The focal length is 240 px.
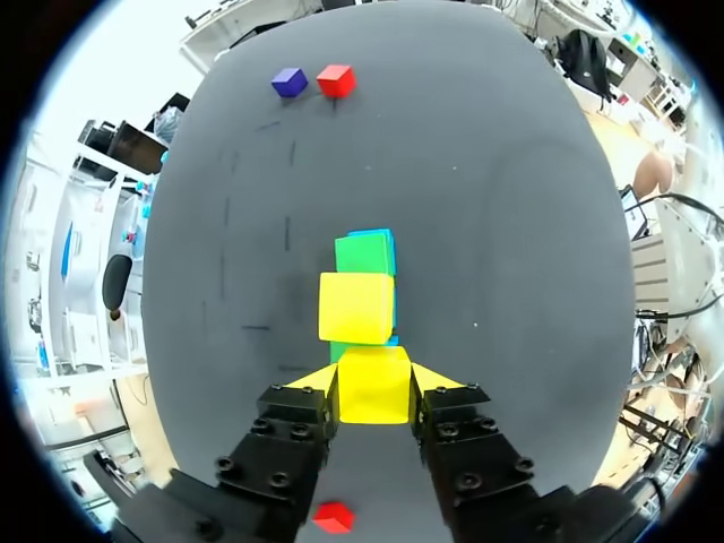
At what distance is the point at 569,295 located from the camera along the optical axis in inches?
6.40

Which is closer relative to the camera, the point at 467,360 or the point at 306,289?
the point at 467,360

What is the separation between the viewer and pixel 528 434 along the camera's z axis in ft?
0.51

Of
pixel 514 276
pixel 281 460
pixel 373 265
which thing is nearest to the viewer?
pixel 281 460

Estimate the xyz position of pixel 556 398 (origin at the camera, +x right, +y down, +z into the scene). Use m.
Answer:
(0.174, 0.117, 0.154)

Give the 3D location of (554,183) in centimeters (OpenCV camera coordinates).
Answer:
(18.1, -9.2, 17.3)

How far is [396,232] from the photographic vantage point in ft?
0.63

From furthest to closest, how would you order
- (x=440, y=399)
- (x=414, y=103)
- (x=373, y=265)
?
(x=414, y=103), (x=373, y=265), (x=440, y=399)

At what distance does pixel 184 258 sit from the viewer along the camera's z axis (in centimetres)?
22.9

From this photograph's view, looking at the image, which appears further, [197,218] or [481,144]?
[197,218]

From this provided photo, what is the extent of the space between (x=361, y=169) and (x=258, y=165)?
12.1cm

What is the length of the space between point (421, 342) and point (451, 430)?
121 mm

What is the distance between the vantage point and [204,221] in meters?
0.23

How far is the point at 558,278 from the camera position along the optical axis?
0.545 ft

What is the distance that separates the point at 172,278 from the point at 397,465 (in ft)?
1.12

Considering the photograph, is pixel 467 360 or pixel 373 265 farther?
pixel 467 360

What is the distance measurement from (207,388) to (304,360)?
0.15 metres

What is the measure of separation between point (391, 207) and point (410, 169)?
1.63 inches

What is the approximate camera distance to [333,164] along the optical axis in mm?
207

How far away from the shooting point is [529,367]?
6.44 inches

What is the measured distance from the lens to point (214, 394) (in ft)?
0.68

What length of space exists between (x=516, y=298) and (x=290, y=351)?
0.20 m

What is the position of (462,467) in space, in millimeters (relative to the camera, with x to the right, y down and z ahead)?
(24, 51, 45)
